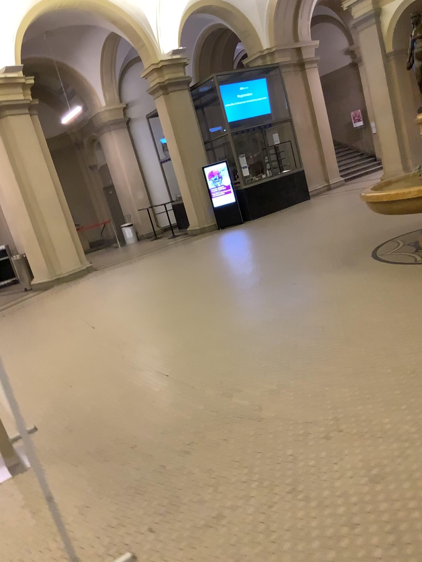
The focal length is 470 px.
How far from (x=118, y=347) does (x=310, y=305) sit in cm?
198

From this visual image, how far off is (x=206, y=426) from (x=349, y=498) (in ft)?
3.53

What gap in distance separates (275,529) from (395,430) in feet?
2.69

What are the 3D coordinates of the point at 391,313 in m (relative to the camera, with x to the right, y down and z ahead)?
(1.47, 0.32, 3.79)

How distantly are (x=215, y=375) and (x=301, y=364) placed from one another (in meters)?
0.65

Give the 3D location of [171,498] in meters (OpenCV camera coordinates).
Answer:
(-0.19, 1.09, 2.27)

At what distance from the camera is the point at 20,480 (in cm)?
276

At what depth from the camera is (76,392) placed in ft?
12.8

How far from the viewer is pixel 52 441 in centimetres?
319

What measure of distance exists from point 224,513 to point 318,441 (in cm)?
63

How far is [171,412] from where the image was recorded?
313 centimetres

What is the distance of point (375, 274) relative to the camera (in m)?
4.90

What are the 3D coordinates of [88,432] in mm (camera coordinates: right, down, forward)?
(-829, 1073, 3176)

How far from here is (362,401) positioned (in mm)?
2646

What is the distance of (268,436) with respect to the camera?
255cm

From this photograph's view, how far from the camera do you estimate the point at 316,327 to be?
13.0 feet

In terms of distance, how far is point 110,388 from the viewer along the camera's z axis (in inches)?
150
